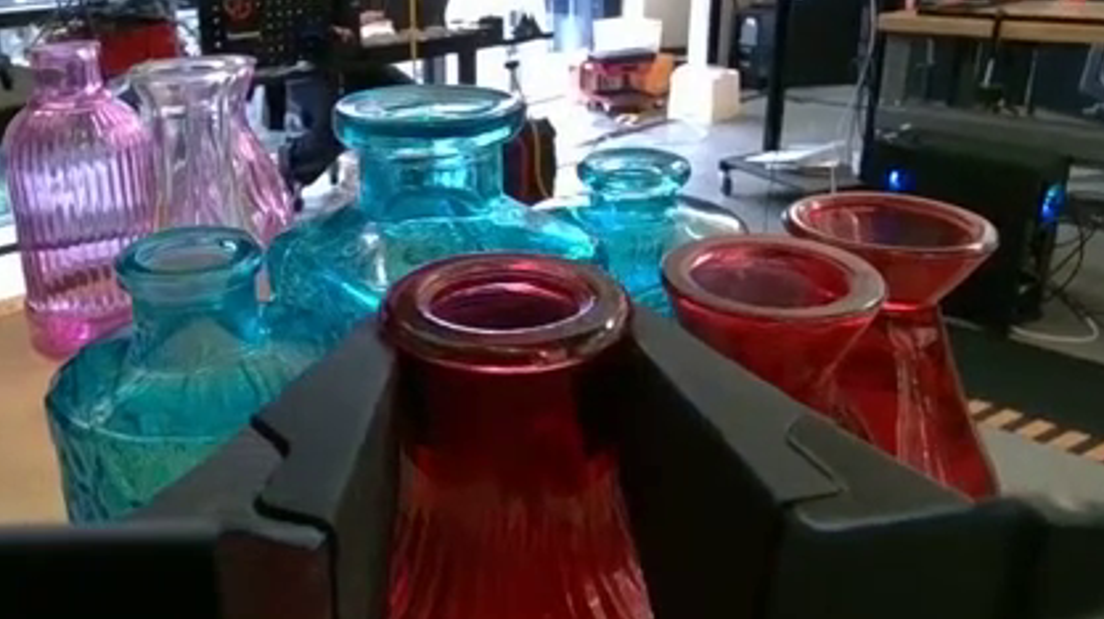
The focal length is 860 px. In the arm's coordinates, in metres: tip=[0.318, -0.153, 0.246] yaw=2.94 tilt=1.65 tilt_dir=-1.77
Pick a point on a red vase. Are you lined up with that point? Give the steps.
Red vase: at (517, 575)
Where the gripper would land if lowered vertically: (508, 349)
Gap right in the image ≈ -0.001 m
Gap up in the image ≈ -0.020 m
Image right, in the arm's axes = (cos(yaw), sin(yaw)) = (cos(2.94), sin(2.94)) = (-0.980, 0.200)
Image up, in the arm's axes = (-sin(yaw), cos(yaw)) = (-0.200, -0.980)
Move = gap right × image right + gap up × image up = -0.001 × (-0.980, 0.200) + (-0.020) × (-0.200, -0.980) = (0.005, 0.019) m
New position = tip + move = (0.318, -0.153) + (0.005, 0.019) = (0.323, -0.134) m
Distance to move = √(0.005² + 0.019²) = 0.01965 m
Lined up (within 0.02 m)? 0.01965 < 0.02, so yes
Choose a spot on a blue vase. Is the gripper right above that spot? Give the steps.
Blue vase: at (162, 387)
Where the gripper would land if lowered vertically: (508, 349)
Gap right in the image ≈ -0.064 m
Gap up in the image ≈ 0.051 m (measured in the arm's xy plane; from this camera angle, the point appears below the landing spot)
Image right, in the arm's axes = (cos(yaw), sin(yaw)) = (cos(2.94), sin(2.94)) = (-0.980, 0.200)
Image up, in the arm's axes = (-sin(yaw), cos(yaw)) = (-0.200, -0.980)
Move = gap right × image right + gap up × image up = -0.064 × (-0.980, 0.200) + 0.051 × (-0.200, -0.980) = (0.053, -0.063) m
New position = tip + move = (0.318, -0.153) + (0.053, -0.063) = (0.371, -0.216) m
Distance to move = √(0.053² + (-0.063)²) = 0.082 m
Lined up (within 0.02 m)? 0.082 ≥ 0.02, so no
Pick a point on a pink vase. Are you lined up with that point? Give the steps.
Pink vase: at (75, 144)
Where the gripper would land if lowered vertically: (508, 349)
Gap right in the image ≈ -0.154 m
Gap up in the image ≈ 0.241 m
Image right, in the arm's axes = (cos(yaw), sin(yaw)) = (cos(2.94), sin(2.94)) = (-0.980, 0.200)
Image up, in the arm's axes = (-sin(yaw), cos(yaw)) = (-0.200, -0.980)
Move = gap right × image right + gap up × image up = -0.154 × (-0.980, 0.200) + 0.241 × (-0.200, -0.980) = (0.103, -0.267) m
New position = tip + move = (0.318, -0.153) + (0.103, -0.267) = (0.421, -0.420) m
Distance to move = √(0.103² + (-0.267)²) = 0.286 m
Lined up (within 0.02 m)? 0.286 ≥ 0.02, so no
